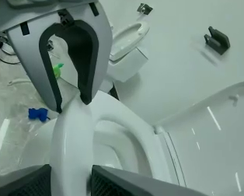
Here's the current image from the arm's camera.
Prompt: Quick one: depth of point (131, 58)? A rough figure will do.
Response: 101 centimetres

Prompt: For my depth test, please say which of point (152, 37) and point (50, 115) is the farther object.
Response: point (152, 37)

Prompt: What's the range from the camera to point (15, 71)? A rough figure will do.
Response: 67 centimetres

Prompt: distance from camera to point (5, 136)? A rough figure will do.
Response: 38 centimetres

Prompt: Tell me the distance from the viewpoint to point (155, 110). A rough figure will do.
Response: 100 centimetres

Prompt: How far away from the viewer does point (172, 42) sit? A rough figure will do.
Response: 113 centimetres

